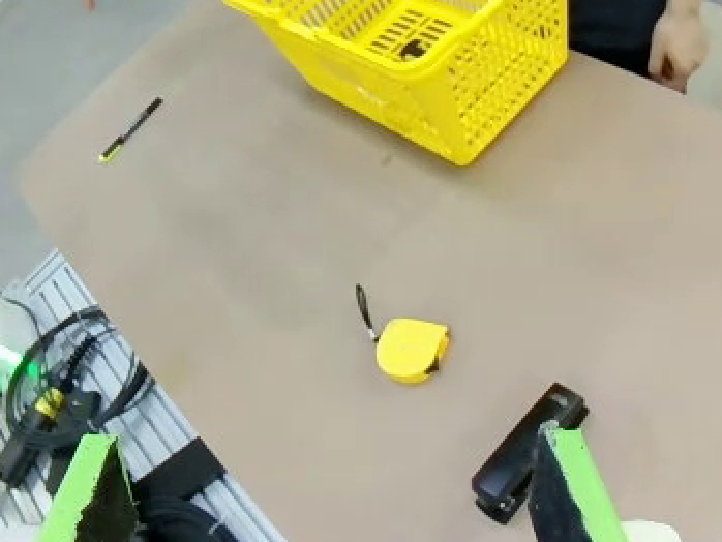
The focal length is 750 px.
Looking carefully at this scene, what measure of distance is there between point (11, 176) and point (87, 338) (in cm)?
218.4

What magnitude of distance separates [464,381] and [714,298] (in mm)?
236

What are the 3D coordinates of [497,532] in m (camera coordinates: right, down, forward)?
(0.112, 0.214, 0.581)

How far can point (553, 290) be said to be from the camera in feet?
2.227

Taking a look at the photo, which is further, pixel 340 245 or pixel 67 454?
pixel 67 454

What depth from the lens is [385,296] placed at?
74.6cm

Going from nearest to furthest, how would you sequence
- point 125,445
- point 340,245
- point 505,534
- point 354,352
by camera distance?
point 505,534 → point 354,352 → point 340,245 → point 125,445

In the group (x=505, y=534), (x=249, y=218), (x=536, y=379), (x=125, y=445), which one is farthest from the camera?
(x=125, y=445)

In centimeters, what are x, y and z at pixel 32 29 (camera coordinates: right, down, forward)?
(-178.8, -129.6, 364.8)

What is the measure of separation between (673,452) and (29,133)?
3085mm

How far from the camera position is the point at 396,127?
82.7 cm

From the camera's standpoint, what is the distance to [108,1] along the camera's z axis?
3.439m

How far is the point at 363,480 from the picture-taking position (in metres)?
0.650

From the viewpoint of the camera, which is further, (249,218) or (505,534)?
(249,218)

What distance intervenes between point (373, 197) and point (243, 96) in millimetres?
305

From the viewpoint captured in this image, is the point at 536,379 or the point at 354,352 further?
the point at 354,352

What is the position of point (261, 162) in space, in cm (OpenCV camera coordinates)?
(-12.4, -13.5, 92.1)

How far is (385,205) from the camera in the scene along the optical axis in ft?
2.655

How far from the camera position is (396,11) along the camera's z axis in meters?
0.961

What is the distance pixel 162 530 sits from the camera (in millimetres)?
838

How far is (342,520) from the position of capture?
25.05 inches

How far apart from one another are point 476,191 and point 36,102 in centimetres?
295.2

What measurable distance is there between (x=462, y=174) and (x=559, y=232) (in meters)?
0.134
